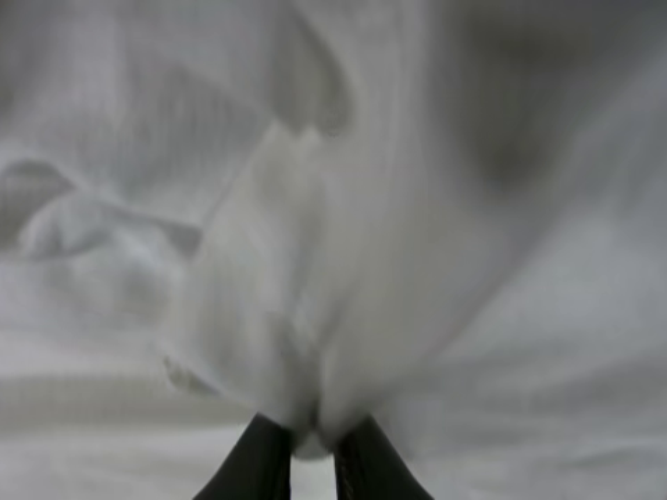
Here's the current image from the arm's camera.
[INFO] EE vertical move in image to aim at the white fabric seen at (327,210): up
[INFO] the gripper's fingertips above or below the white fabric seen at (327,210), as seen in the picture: below
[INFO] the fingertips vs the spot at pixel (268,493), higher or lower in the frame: higher
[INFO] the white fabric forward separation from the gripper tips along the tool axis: 9 mm
